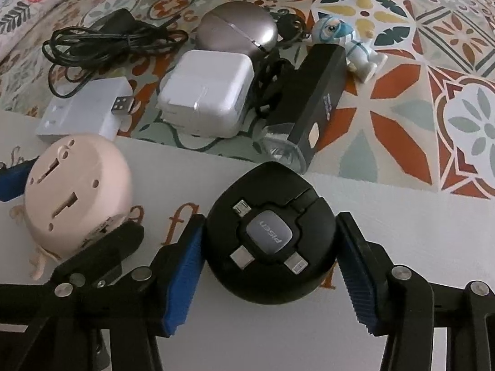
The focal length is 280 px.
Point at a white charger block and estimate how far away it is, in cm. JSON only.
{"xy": [203, 94], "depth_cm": 13.6}
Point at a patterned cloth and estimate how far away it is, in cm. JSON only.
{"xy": [486, 102], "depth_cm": 15.2}
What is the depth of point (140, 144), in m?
0.16
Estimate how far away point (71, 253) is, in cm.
10.1
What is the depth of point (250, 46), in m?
0.16
